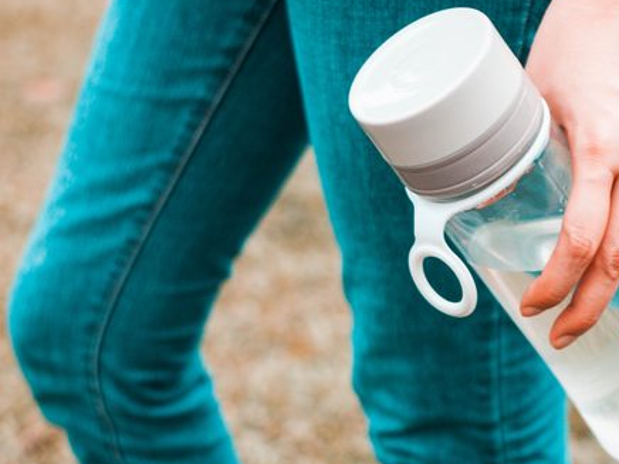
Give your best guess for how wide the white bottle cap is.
66 mm.

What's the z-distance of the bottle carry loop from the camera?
576 mm.

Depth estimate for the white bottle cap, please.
546 mm.

